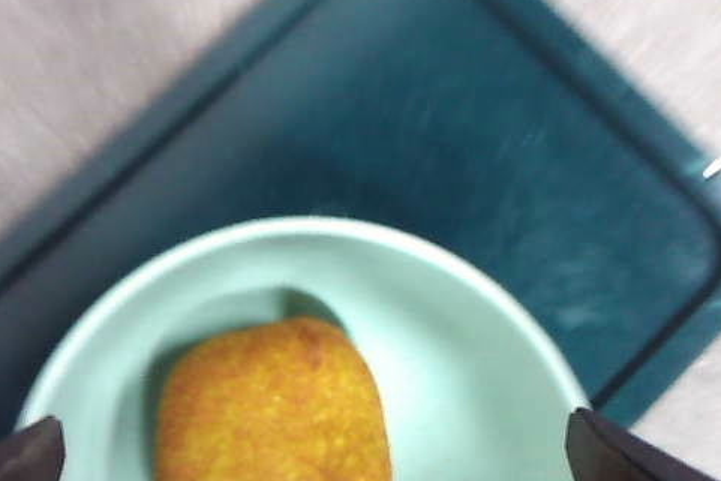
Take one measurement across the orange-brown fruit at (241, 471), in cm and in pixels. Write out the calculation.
Actual span ≈ 5.4 cm
Opposite edges: (153, 471), (390, 471)
Span in the image = 390 − 153 = 237 px
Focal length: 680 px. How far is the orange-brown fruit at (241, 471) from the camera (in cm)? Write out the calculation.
Distance from the camera = focal length × actual span / span in the image = 680 × 5.4 / 237 = 15.5 cm
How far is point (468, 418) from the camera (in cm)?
17.3
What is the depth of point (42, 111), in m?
0.21
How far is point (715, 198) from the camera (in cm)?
20.3
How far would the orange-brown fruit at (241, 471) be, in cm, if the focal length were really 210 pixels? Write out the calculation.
Distance from the camera = focal length × actual span / span in the image = 210 × 5.4 / 237 = 4.8 cm
